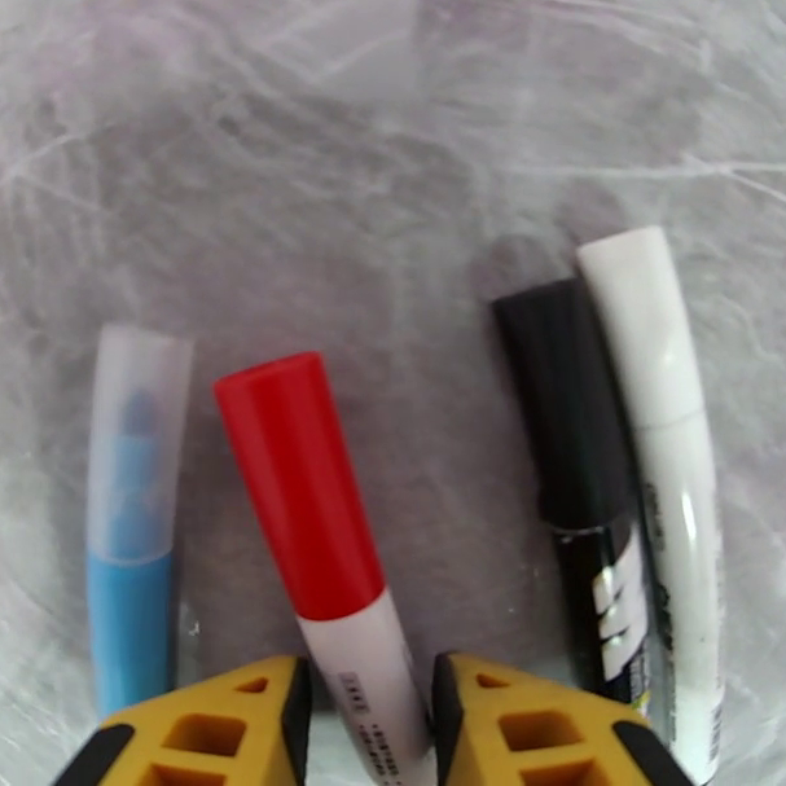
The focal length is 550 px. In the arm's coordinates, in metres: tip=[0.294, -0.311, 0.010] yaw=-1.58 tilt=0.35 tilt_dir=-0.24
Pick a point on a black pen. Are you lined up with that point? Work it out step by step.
Black pen: at (576, 426)
Going straight down, the gripper lands at: (389, 672)
Error right in the picture ≈ 0.027 m
Error up in the picture ≈ 0.047 m
Picture right, in the arm's axes = (cos(yaw), sin(yaw)) = (cos(-1.58), sin(-1.58)) = (-0.009, -1.000)
Picture up, in the arm's axes = (-sin(yaw), cos(yaw)) = (1.000, -0.009)
Move = error right * picture right + error up * picture up = 0.027 * (-0.009, -1.000) + 0.047 * (1.000, -0.009) = (0.047, -0.027) m
Target = tip + move = (0.294, -0.311) + (0.047, -0.027) = (0.341, -0.338) m
Length of the move = sqrt(0.047^2 + (-0.027)^2) = 0.054 m
Lined up (within 0.02 m)? 0.054 >= 0.02, so no
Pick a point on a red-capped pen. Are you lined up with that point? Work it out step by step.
Red-capped pen: at (304, 505)
Going straight down, the gripper lands at: (389, 672)
Error right in the picture ≈ -0.013 m
Error up in the picture ≈ 0.038 m
Picture right, in the arm's axes = (cos(yaw), sin(yaw)) = (cos(-1.58), sin(-1.58)) = (-0.009, -1.000)
Picture up, in the arm's axes = (-sin(yaw), cos(yaw)) = (1.000, -0.009)
Move = error right * picture right + error up * picture up = -0.013 * (-0.009, -1.000) + 0.038 * (1.000, -0.009) = (0.038, 0.013) m
Target = tip + move = (0.294, -0.311) + (0.038, 0.013) = (0.332, -0.298) m
Length of the move = sqrt(0.038^2 + 0.013^2) = 0.040 m
Lined up (within 0.02 m)? 0.040 >= 0.02, so no
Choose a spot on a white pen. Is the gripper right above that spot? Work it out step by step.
White pen: at (662, 426)
Going straight down, the gripper lands at: (389, 672)
Error right in the picture ≈ 0.044 m
Error up in the picture ≈ 0.046 m
Picture right, in the arm's axes = (cos(yaw), sin(yaw)) = (cos(-1.58), sin(-1.58)) = (-0.009, -1.000)
Picture up, in the arm's axes = (-sin(yaw), cos(yaw)) = (1.000, -0.009)
Move = error right * picture right + error up * picture up = 0.044 * (-0.009, -1.000) + 0.046 * (1.000, -0.009) = (0.046, -0.044) m
Target = tip + move = (0.294, -0.311) + (0.046, -0.044) = (0.340, -0.355) m
Length of the move = sqrt(0.046^2 + (-0.044)^2) = 0.064 m
Lined up (within 0.02 m)? 0.064 >= 0.02, so no
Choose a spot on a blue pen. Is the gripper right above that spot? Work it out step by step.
Blue pen: at (131, 606)
Going straight down, the gripper lands at: (389, 672)
Error right in the picture ≈ -0.044 m
Error up in the picture ≈ 0.017 m
Picture right, in the arm's axes = (cos(yaw), sin(yaw)) = (cos(-1.58), sin(-1.58)) = (-0.009, -1.000)
Picture up, in the arm's axes = (-sin(yaw), cos(yaw)) = (1.000, -0.009)
Move = error right * picture right + error up * picture up = -0.044 * (-0.009, -1.000) + 0.017 * (1.000, -0.009) = (0.017, 0.044) m
Target = tip + move = (0.294, -0.311) + (0.017, 0.044) = (0.311, -0.267) m
Length of the move = sqrt(0.017^2 + 0.044^2) = 0.047 m
Lined up (within 0.02 m)? 0.047 >= 0.02, so no
